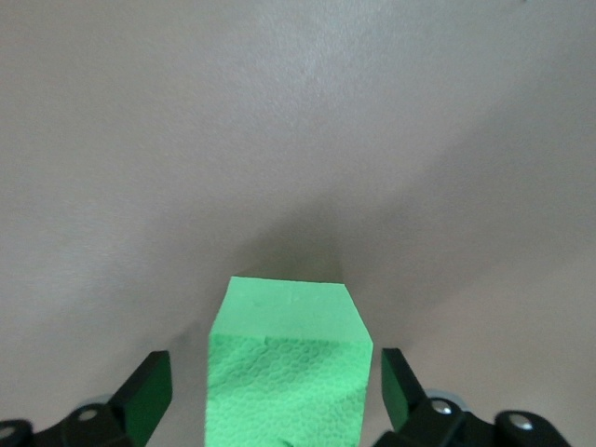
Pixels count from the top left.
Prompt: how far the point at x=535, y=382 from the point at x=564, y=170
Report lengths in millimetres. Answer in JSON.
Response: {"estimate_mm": 119}

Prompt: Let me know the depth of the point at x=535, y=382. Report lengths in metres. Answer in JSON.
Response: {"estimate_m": 0.204}

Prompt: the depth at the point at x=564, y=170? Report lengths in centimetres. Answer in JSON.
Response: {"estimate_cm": 18.2}

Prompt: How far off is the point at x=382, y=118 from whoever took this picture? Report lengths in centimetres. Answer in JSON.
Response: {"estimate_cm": 17.4}

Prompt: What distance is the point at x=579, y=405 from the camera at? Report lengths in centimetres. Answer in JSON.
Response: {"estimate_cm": 20.7}

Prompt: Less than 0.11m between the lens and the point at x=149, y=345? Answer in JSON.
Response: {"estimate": false}

